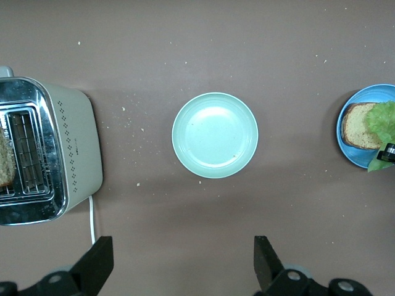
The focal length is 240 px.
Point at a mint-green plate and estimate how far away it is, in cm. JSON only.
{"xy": [214, 135], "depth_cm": 56.7}
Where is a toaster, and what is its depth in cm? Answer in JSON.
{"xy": [74, 155], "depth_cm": 43.6}
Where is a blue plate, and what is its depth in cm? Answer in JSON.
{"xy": [345, 147], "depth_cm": 56.7}
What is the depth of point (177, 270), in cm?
61.4
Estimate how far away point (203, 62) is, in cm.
55.1
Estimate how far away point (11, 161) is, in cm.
39.8
